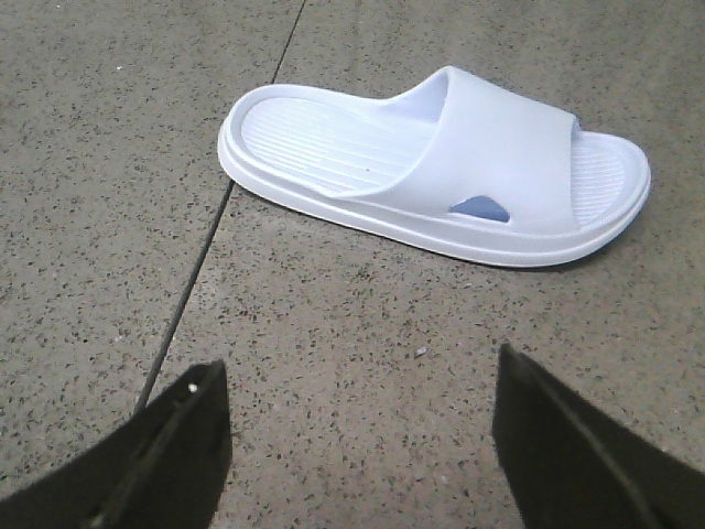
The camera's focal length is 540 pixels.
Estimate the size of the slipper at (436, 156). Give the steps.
Real size ≈ 23.1 cm
Opposite edges: (239, 99), (635, 215)
Size in the image = √((635 − 239)² + (215 − 99)²) = 413 px
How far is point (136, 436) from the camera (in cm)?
8.4
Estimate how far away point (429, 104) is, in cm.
32.7
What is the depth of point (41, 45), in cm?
41.1
